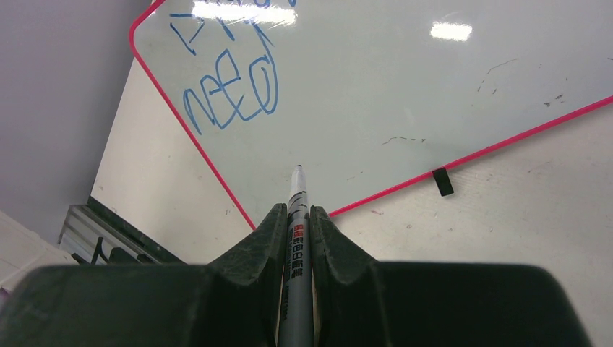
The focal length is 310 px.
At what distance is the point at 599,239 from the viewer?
280mm

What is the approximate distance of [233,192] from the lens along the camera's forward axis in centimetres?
39.2

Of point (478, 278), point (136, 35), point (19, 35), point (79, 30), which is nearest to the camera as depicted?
point (478, 278)

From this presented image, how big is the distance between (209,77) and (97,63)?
0.457 meters

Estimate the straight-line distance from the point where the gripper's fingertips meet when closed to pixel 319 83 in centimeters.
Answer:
20.8

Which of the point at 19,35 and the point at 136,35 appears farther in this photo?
the point at 19,35

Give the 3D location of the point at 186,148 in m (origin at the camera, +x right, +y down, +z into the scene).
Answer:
(-0.202, -0.042, 0.539)

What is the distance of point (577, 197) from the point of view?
29.1 centimetres

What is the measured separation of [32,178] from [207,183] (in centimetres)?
38.6

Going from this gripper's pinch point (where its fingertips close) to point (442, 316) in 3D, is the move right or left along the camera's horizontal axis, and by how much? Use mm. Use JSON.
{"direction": "right", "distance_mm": 16}

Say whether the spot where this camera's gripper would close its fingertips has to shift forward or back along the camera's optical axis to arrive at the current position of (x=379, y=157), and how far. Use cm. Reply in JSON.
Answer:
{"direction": "forward", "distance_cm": 18.7}

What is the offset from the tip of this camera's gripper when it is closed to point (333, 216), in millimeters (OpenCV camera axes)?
(38, 33, 224)

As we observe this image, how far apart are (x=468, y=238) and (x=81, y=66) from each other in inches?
28.95

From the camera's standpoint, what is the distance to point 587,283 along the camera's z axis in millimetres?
281

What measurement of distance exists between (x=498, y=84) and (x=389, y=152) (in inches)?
4.85

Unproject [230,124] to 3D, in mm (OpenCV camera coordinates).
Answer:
(-84, -55, 355)

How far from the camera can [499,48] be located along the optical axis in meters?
0.299

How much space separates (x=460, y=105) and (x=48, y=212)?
2.576ft

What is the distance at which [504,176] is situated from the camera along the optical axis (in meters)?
0.320

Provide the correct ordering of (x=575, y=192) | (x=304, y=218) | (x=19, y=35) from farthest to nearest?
(x=19, y=35)
(x=575, y=192)
(x=304, y=218)

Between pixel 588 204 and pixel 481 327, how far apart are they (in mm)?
358

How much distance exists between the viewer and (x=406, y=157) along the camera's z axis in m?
0.333

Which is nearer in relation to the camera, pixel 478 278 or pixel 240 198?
pixel 478 278

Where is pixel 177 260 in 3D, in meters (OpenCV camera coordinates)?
(-0.212, 0.147, 0.523)

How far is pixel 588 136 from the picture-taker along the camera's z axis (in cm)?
29.3

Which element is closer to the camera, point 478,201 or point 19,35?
point 478,201

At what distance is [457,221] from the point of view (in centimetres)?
33.5
